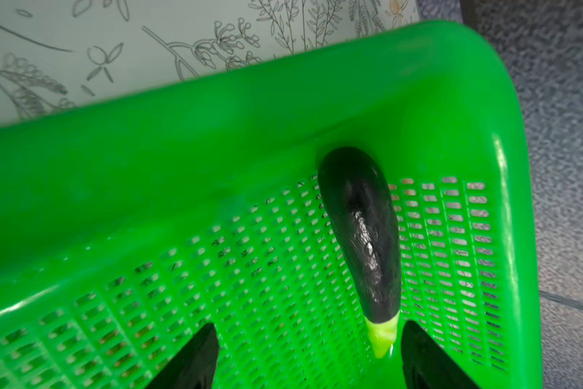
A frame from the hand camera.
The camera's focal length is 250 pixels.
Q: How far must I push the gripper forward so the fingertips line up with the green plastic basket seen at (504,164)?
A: Approx. 0.039 m.
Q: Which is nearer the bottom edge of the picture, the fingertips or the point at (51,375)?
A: The point at (51,375) is nearer the bottom of the picture than the fingertips.
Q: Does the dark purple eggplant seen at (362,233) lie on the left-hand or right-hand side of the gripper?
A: That's right.
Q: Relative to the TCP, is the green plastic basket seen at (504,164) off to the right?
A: Yes.
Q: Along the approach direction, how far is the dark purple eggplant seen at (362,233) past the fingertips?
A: The dark purple eggplant seen at (362,233): 0.052 m.
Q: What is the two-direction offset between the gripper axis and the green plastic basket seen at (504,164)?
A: Go 0.086 m right and 0.050 m up.
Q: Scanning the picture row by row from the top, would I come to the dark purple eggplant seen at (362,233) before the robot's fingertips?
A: Yes.
